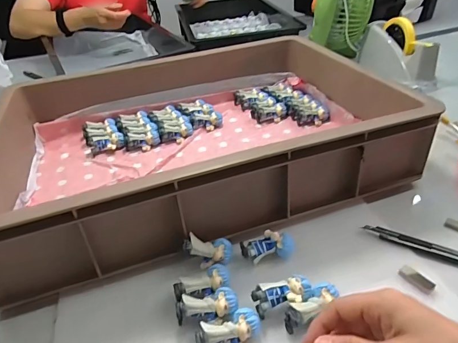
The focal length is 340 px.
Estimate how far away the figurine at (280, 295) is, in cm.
35.4
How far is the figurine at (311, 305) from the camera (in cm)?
34.4
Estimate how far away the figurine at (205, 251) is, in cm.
40.0
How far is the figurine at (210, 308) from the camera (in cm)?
34.8
